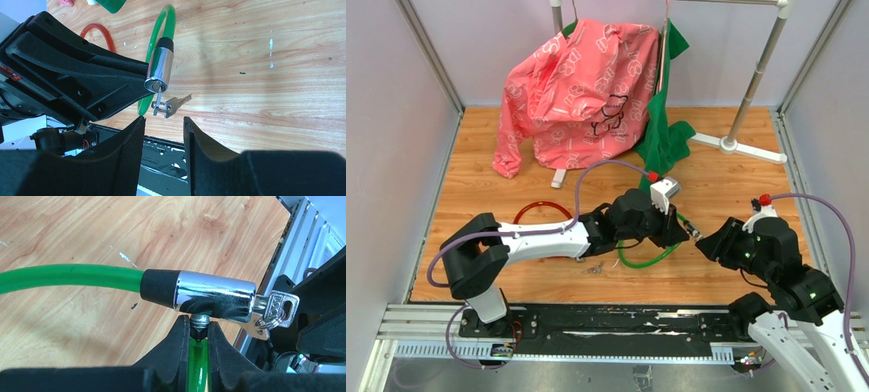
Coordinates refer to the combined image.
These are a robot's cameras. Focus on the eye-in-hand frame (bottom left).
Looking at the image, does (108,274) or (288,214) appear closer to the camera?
(108,274)

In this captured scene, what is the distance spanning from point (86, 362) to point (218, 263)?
21.1 centimetres

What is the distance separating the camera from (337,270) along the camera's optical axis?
141mm

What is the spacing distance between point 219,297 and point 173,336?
0.099 feet

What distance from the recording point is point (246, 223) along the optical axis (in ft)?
1.355

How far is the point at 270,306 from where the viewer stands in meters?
0.132

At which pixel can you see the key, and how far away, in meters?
(279, 310), 0.133 meters

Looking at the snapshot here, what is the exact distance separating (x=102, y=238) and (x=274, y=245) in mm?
283

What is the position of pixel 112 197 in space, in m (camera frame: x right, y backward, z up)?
(-0.070, -0.318, 0.114)

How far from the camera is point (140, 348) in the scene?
0.950 feet

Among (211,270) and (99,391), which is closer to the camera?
(99,391)

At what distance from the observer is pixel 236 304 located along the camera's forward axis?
0.411 feet

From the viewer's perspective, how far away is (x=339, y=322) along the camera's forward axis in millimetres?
112

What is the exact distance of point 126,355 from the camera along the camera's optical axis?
281mm

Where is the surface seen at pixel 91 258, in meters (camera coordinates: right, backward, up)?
(-0.086, -0.289, 0.038)

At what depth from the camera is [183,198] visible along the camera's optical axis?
1.199 feet

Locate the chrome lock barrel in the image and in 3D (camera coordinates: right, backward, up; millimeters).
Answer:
(215, 296), at (21, -126, -1)

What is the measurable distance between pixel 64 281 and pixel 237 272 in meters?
0.280

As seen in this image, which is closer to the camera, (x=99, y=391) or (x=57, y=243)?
(x=99, y=391)
